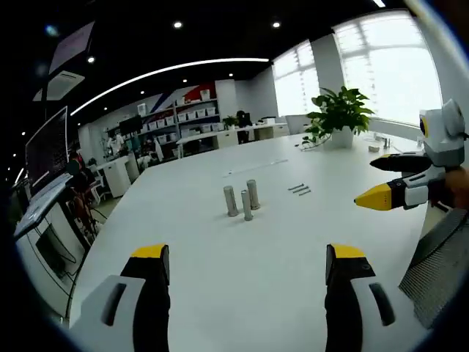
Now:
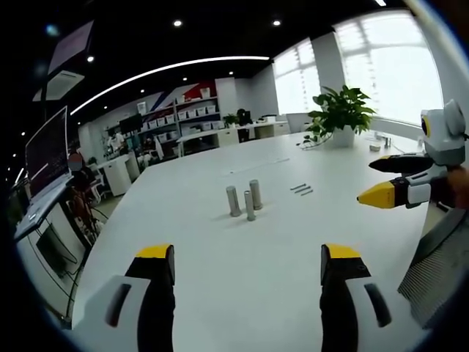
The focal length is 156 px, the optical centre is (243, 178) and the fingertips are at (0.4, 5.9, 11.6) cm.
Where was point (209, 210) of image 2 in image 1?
[207, 211]
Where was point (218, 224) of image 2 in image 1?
[215, 223]
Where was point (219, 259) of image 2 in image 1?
[215, 258]
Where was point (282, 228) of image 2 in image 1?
[278, 228]
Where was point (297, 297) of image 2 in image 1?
[295, 297]
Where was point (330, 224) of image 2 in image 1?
[327, 226]
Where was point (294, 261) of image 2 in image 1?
[291, 261]
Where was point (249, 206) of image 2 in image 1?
[246, 206]
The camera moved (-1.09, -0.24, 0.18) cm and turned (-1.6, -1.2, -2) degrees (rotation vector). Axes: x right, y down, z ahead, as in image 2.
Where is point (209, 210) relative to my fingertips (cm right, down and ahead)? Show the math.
Same point in image 1: (207, 211)
Lens distortion: small
Corrected for the turn = (207, 211) rotated by (1.6, 1.2, 2) degrees = (210, 205)
Parallax in y = 205 - 210 = -5 px, too small to triangulate
Depth: about 36.8 cm
Right of the camera: about -8.4 cm
Down from the camera: about 7.8 cm
Offset = (right, down, depth) - fingertips = (-8.4, 7.8, 36.8) - (0.4, 5.9, 11.6) = (-8.8, 1.9, 25.2) cm
Between the fingers? no
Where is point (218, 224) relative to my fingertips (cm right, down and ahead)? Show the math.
Same point in image 1: (215, 223)
Lens distortion: small
Corrected for the turn = (215, 223) rotated by (1.6, 1.2, 2) degrees = (217, 217)
Parallax in y = 217 - 224 = -7 px, too small to triangulate
Depth: about 31.6 cm
Right of the camera: about -5.4 cm
Down from the camera: about 9.5 cm
Offset = (right, down, depth) - fingertips = (-5.4, 9.5, 31.6) - (0.4, 5.9, 11.6) = (-5.8, 3.6, 20.0) cm
Between the fingers? no
